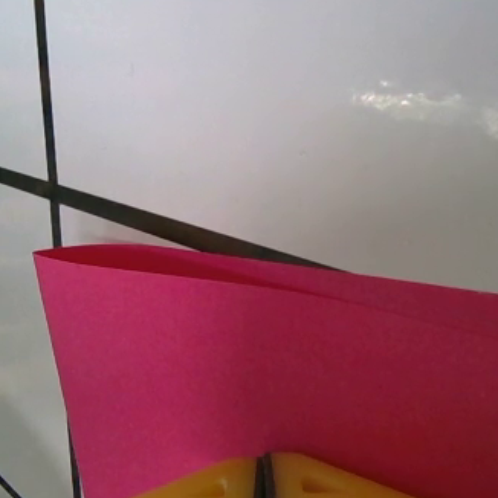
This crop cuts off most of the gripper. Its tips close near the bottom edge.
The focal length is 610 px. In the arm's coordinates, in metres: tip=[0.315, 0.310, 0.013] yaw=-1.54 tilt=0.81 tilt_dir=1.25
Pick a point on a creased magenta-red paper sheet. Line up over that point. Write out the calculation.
Creased magenta-red paper sheet: pixel (448, 396)
Spot straight below the gripper: (279, 479)
Gap right in the image ≈ 0.029 m
Gap up in the image ≈ 0.023 m
Image right, in the arm's axes = (cos(yaw), sin(yaw)) = (cos(-1.54), sin(-1.54)) = (0.031, -1.000)
Image up, in the arm's axes = (-sin(yaw), cos(yaw)) = (1.000, 0.031)
Move = gap right × image right + gap up × image up = 0.029 × (0.031, -1.000) + 0.023 × (1.000, 0.031) = (0.024, -0.028) m
New position = tip + move = (0.315, 0.310) + (0.024, -0.028) = (0.339, 0.282) m
Length of the move = √(0.024² + (-0.028)²) = 0.037 m
Lined up before the move (within 0.02 m)? 0.037 ≥ 0.02, so no
